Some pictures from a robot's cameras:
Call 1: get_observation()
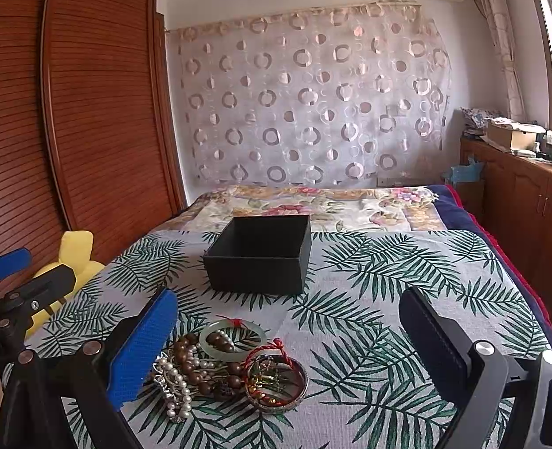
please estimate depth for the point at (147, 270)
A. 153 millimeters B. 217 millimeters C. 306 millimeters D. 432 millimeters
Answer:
D.
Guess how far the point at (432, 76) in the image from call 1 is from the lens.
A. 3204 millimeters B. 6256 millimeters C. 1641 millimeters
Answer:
C.
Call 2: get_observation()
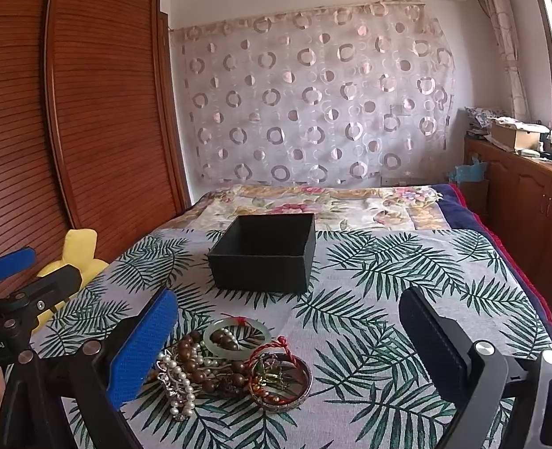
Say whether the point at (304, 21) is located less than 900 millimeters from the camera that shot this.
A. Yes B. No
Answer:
B.
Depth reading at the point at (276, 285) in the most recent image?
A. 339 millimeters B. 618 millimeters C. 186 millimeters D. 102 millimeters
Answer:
A.
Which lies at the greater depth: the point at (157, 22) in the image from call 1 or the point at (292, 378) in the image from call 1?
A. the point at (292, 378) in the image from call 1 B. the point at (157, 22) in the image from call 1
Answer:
B.
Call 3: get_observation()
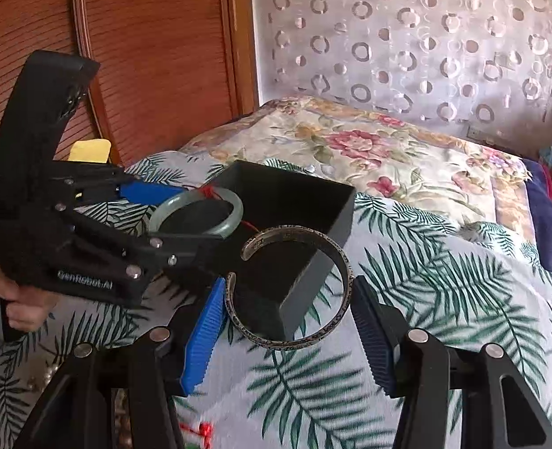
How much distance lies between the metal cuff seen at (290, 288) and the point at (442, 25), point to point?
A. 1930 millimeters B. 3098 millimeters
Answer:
A.
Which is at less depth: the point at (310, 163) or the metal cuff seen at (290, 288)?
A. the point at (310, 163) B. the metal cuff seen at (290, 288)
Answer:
B.
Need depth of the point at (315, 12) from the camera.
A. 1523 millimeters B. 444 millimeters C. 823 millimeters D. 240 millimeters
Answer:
A.
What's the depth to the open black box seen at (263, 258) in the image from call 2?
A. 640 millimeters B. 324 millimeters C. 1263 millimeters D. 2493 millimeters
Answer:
B.
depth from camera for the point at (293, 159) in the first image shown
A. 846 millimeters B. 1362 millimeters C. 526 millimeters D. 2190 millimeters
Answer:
D.
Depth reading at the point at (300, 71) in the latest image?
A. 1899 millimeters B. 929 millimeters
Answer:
A.
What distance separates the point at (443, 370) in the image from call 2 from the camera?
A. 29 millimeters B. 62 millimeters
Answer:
B.
